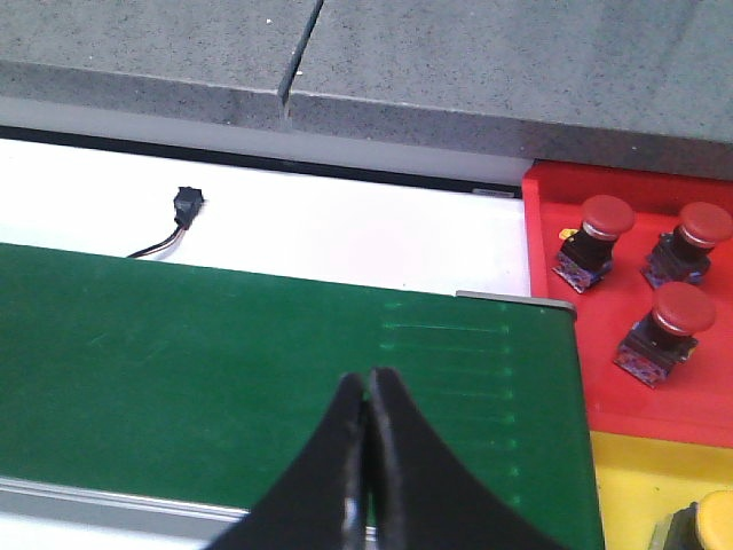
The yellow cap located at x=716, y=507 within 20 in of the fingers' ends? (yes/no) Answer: yes
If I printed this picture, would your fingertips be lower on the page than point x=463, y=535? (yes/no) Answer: no
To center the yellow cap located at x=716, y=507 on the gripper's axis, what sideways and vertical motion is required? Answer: right: 5.9 in, down: 4.5 in
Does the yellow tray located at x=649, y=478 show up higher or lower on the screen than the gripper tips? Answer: lower
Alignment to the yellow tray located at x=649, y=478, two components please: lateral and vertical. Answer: right: 7.1 in, down: 7.4 in
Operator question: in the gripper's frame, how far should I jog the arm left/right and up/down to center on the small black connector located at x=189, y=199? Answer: left: 6.2 in, down: 2.0 in
